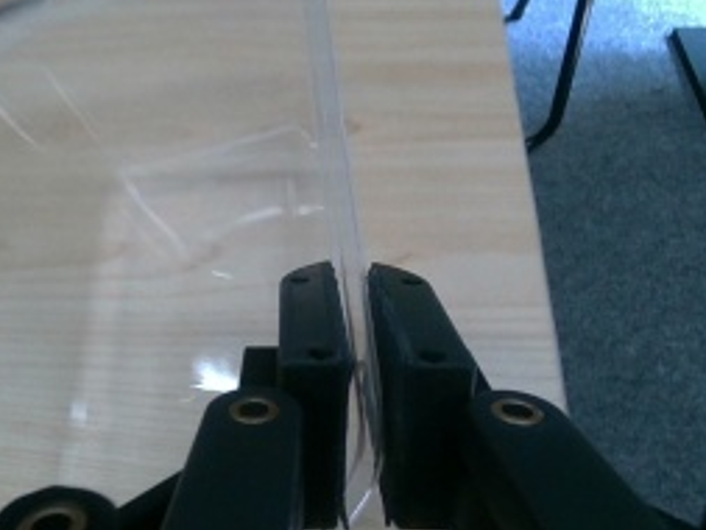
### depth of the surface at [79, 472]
0.159m

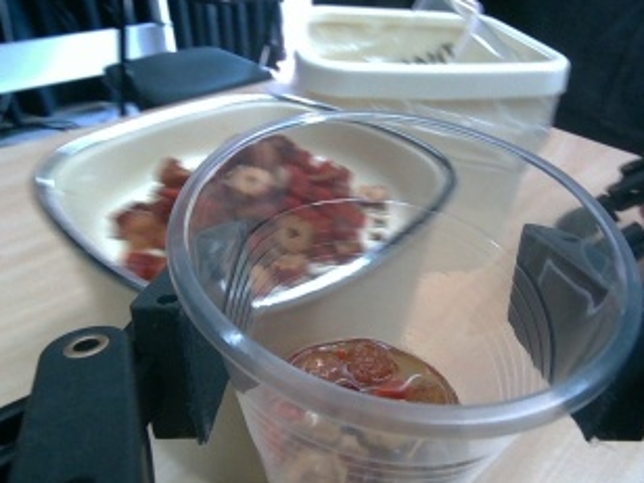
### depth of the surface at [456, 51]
0.370m

